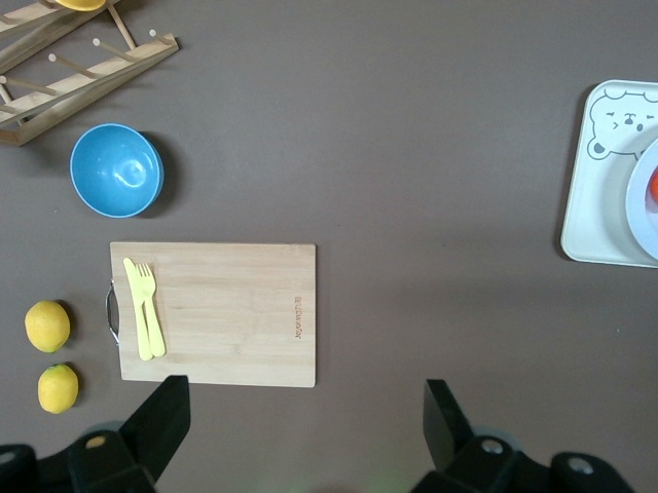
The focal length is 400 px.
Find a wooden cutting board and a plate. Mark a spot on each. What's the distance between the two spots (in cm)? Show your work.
Wooden cutting board: at (236, 302), depth ≈ 64.0 cm
Plate: at (641, 204), depth ≈ 59.7 cm
Offset in the image plane ≈ 63.9 cm
Depth offset = 64.0 - 59.7 = 4.3 cm
Straight-line distance = √(offset in the image plane² + depth offset²) = √(63.9² + 4.3²) = 64.0 cm
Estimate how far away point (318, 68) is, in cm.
58.9
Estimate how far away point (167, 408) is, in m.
0.130
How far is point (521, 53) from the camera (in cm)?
57.5
